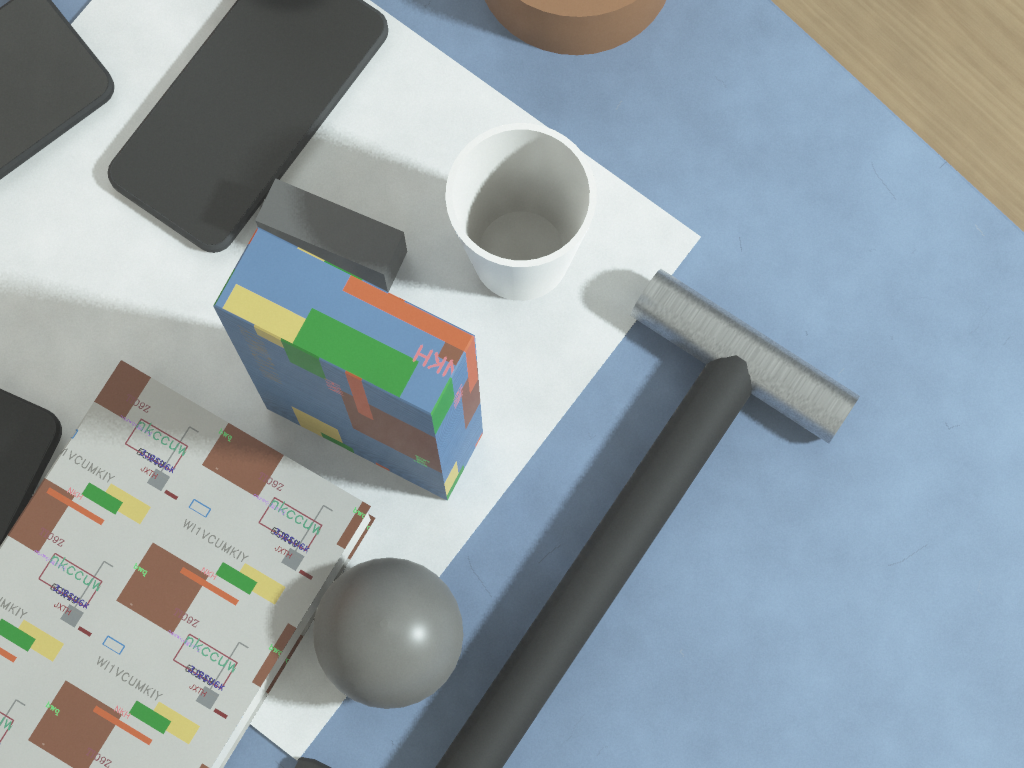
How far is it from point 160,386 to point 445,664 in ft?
0.604

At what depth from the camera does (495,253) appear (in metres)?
1.036

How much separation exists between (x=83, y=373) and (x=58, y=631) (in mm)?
130

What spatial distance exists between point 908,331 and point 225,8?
368 mm

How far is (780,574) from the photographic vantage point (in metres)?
1.006

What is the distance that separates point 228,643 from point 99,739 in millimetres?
70

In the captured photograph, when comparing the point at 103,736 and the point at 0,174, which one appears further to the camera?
the point at 0,174

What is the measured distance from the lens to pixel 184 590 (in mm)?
971

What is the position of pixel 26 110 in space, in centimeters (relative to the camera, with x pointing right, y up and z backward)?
(-23.4, 13.2, -104.9)

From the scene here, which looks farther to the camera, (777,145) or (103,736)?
(777,145)

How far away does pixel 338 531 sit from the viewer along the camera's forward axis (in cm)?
97.6

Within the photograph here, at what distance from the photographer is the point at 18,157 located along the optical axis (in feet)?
3.424

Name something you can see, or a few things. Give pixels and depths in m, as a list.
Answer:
- hammer (648, 499): 0.986 m
- box (354, 362): 0.836 m

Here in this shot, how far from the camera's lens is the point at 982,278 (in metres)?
1.038

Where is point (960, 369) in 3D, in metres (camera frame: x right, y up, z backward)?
(0.212, 0.007, -1.028)

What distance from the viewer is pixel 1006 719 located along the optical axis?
3.250 feet

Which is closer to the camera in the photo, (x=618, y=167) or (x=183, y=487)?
(x=183, y=487)

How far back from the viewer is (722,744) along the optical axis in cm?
98.8
